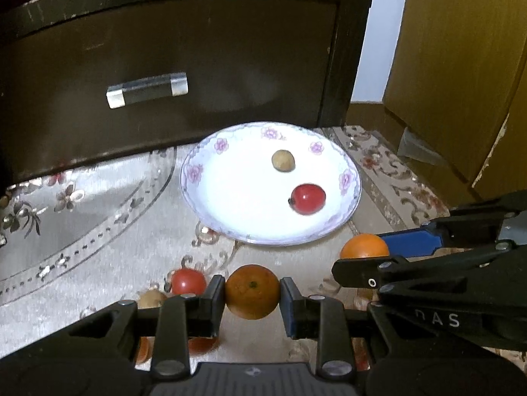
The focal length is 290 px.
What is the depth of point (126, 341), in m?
0.073
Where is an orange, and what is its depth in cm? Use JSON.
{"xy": [252, 292], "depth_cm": 13.5}
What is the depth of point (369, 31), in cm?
66.4
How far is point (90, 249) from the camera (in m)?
0.248
